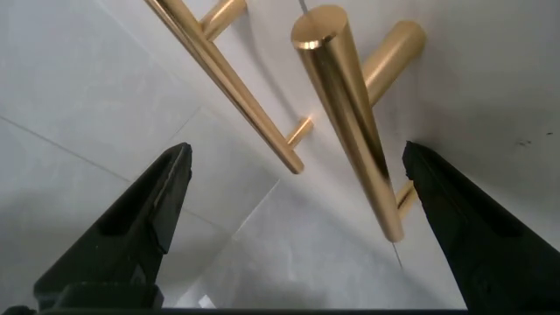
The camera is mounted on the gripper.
**I wonder if the spot at pixel (270, 289) is further away from the camera than the spot at pixel (128, 144).**
Yes.

**I wonder if the spot at pixel (22, 105) is further away from the camera than the spot at pixel (400, 289).**
No.

**I wonder if the spot at pixel (234, 238) is further away from the camera than the spot at pixel (80, 200).**
Yes.

**Tell me the distance from the viewpoint to the spot at pixel (143, 91). Report lengths in cm.**
About 49.0 centimetres.

**how far apart the spot at pixel (234, 238) and the spot at pixel (22, 105)
Report lengths in cm.**
About 59.7 centimetres.

**Distance from the spot at pixel (270, 289) to the spot at pixel (80, 200) (cm)?**
About 49.3 centimetres.

